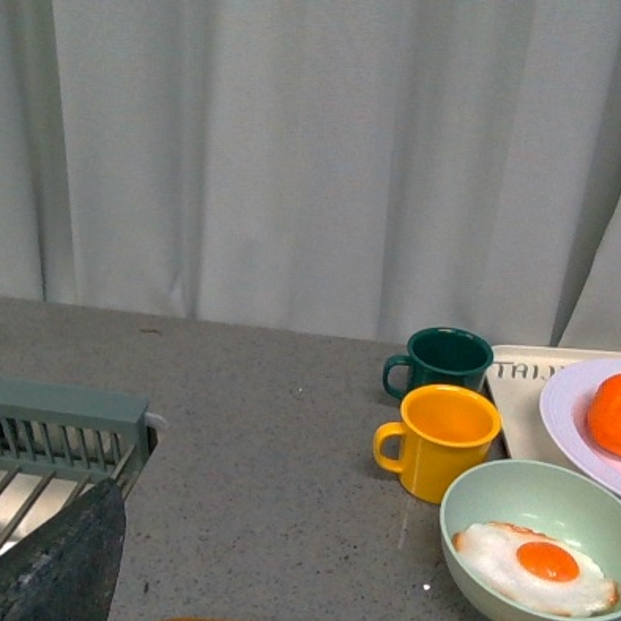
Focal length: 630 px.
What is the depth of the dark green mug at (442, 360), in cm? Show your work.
Real size ≈ 9.7 cm
Edge pixels: (385, 366), (493, 355)
Size in pixels = √((493 − 385)² + (366 − 355)²) = 109 px
Distance = focal length × real size ÷ size in pixels = 630 × 9.7 ÷ 109 = 56.1 cm
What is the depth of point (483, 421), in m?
0.491
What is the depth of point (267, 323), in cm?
71.3
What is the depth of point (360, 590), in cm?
42.0
